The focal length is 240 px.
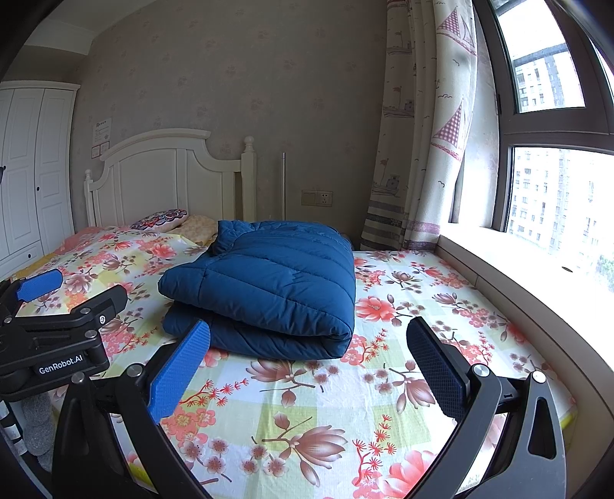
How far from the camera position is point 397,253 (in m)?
0.659

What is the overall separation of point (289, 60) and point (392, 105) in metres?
0.685

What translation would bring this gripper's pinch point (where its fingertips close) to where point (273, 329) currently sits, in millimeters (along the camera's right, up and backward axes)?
(-41, -50, -130)

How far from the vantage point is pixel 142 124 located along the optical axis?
1.169 m

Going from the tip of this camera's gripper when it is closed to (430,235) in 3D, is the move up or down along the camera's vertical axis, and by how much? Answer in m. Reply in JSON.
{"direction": "up", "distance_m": 0.090}

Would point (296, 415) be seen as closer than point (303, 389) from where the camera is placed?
Yes

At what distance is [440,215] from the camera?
0.613 m

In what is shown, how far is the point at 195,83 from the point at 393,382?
171.4cm

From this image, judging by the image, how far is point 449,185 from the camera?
567 mm

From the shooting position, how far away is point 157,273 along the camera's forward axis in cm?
49.5

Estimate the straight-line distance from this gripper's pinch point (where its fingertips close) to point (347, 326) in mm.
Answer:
135

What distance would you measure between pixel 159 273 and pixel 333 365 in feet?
1.503

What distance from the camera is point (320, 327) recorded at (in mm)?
249

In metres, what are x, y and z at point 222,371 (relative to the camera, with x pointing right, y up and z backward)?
(-0.106, -0.145, -0.252)

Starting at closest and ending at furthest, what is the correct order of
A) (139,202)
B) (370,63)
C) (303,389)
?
(303,389), (370,63), (139,202)

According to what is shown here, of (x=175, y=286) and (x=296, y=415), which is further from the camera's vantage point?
(x=175, y=286)

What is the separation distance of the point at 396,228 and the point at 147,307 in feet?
3.185

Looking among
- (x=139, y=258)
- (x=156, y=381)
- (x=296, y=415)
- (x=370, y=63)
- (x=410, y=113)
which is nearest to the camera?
(x=156, y=381)

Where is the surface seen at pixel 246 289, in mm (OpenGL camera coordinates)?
(-69, -41, -259)

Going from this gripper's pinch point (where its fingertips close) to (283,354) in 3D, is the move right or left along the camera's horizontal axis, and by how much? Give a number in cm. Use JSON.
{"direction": "left", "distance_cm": 3.2}

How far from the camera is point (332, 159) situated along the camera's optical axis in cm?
125.3

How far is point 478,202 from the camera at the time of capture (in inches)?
31.38

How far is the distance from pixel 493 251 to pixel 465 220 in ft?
1.248

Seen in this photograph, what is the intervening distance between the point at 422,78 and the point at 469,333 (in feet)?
2.769

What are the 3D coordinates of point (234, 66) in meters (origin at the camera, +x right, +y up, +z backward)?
(-0.454, 1.144, -1.058)

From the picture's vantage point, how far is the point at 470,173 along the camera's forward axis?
759mm

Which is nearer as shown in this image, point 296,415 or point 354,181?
point 296,415
